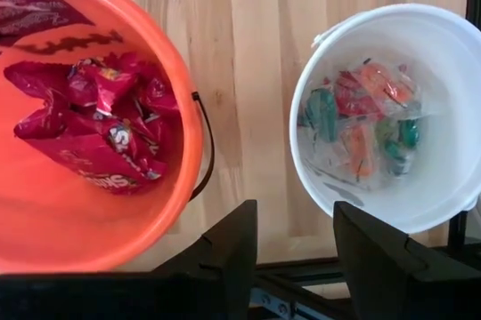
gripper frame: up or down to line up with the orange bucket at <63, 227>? down
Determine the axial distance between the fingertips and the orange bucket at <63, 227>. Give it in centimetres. 7.1
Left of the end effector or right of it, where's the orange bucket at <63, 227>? left
